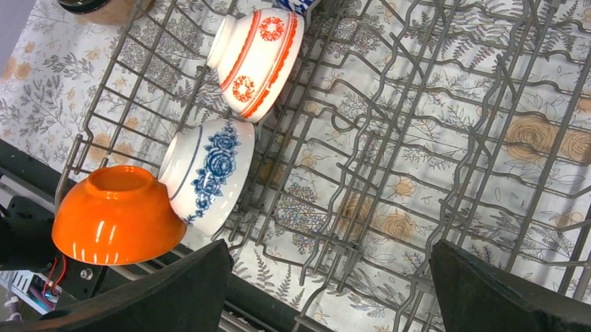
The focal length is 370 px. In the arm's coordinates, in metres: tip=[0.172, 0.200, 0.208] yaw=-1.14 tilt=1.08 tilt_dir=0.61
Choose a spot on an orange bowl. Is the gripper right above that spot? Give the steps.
Orange bowl: pixel (117, 214)
Going straight down, the gripper lands at: (401, 259)
Error right in the picture ≈ -0.228 m
Error up in the picture ≈ 0.038 m
Picture right, in the arm's axes = (cos(yaw), sin(yaw)) = (cos(-1.14), sin(-1.14)) = (0.418, -0.909)
Picture up, in the arm's axes = (-sin(yaw), cos(yaw)) = (0.909, 0.418)
Move = error right × picture right + error up × picture up = -0.228 × (0.418, -0.909) + 0.038 × (0.909, 0.418) = (-0.061, 0.223) m
Goal = tip + move = (0.172, 0.200) + (-0.061, 0.223) = (0.111, 0.423) m
Distance to move = √((-0.061)² + 0.223²) = 0.231 m
Lined up (within 0.02 m)? 0.231 ≥ 0.02, so no
